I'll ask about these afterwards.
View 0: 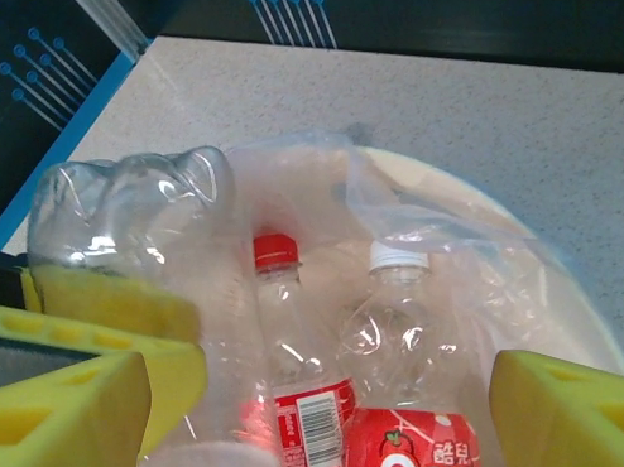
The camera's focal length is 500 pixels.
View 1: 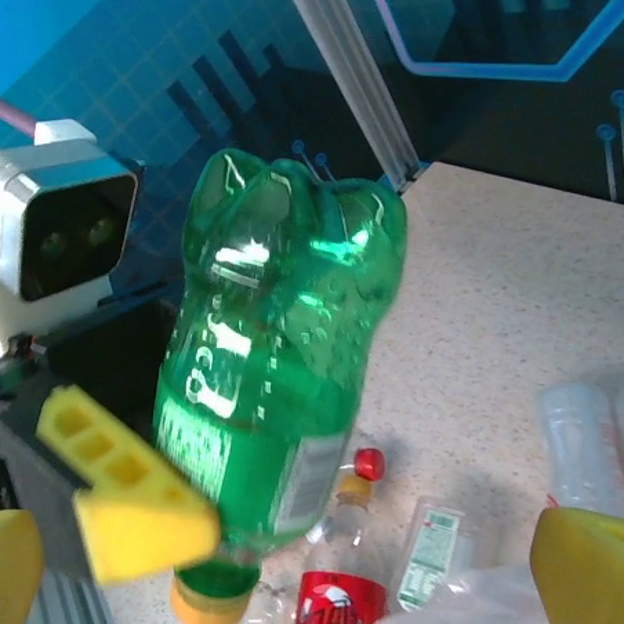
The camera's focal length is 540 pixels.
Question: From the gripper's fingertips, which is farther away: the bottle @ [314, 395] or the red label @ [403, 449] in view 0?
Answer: bottle

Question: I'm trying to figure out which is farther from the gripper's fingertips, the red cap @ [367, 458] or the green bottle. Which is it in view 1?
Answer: red cap

